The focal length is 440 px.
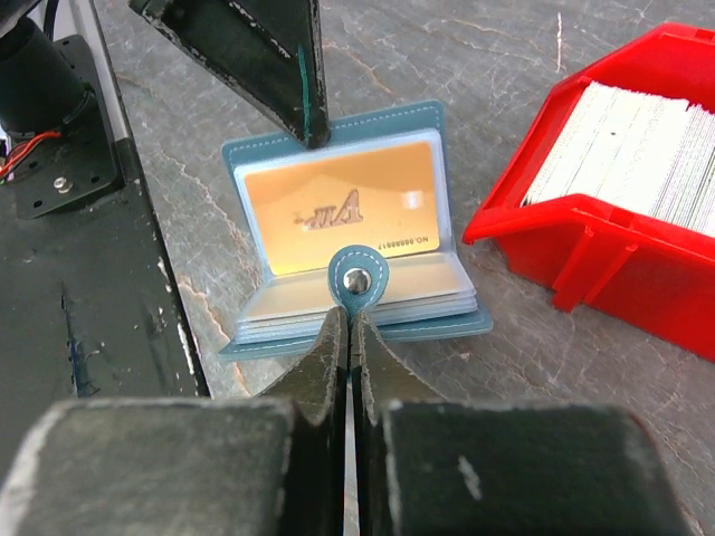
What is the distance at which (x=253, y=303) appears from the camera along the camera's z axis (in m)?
0.18

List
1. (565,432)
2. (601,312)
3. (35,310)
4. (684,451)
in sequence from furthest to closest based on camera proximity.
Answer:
(35,310) → (601,312) → (684,451) → (565,432)

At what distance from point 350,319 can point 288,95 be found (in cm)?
10.0

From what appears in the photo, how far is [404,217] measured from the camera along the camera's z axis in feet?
0.68

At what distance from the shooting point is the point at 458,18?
1.134 feet

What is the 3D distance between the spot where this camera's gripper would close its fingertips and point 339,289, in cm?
1.2

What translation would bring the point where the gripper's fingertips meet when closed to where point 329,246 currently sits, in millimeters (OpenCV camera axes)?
(-11, -29, 62)

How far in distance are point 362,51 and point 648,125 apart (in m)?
0.22

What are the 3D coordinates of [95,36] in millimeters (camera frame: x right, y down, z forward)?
(-237, -213, 394)

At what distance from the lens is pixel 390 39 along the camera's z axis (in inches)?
13.50

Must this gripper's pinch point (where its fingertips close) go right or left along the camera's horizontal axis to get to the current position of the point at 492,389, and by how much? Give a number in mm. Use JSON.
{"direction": "right", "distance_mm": 67}

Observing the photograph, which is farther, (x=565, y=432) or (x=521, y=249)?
(x=521, y=249)

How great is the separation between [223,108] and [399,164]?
7.55 inches

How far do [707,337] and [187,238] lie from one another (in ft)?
0.91

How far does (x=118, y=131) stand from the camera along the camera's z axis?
0.33m

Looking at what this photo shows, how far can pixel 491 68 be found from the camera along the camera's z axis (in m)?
0.31

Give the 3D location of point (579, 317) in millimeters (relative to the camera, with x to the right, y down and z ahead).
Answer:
(113, 24, 220)

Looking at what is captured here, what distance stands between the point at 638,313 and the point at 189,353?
0.737 feet

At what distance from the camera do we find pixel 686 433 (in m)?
0.19

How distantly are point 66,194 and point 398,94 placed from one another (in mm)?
239

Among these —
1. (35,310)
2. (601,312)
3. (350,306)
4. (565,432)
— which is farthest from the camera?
(35,310)

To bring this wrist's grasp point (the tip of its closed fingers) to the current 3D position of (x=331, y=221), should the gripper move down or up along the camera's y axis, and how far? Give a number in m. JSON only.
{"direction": "up", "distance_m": 0.040}

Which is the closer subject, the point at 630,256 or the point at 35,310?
the point at 630,256

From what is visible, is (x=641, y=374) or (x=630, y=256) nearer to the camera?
(x=630, y=256)

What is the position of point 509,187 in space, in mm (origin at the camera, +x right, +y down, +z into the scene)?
(79, -42, 223)

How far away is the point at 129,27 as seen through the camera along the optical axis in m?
0.40

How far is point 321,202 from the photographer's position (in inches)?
8.03
